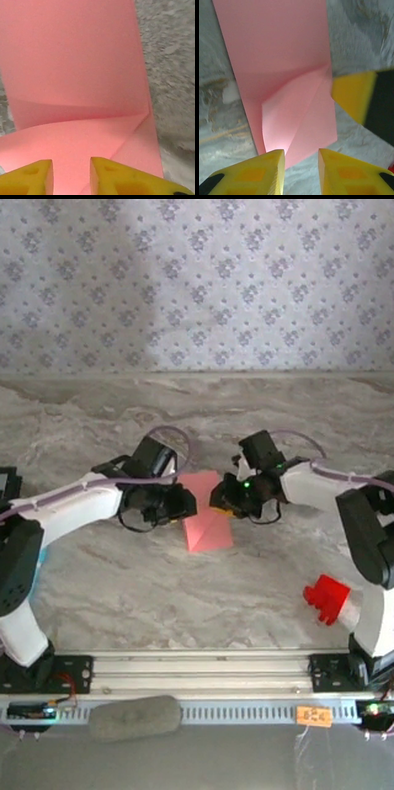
Question: After going 93 mm forward, am I still short of the sheet at 63,32?
1) No 2) Yes
Answer: 1

Question: What vertical correction in the tool frame aligns the tool tip with the sheet at 63,32?
1) 47 mm down 2) 47 mm up
Answer: 2

Question: How much do the fingers need to go left or right to get in line with the sheet at 63,32 (mm)?
Answer: 4 mm to the left

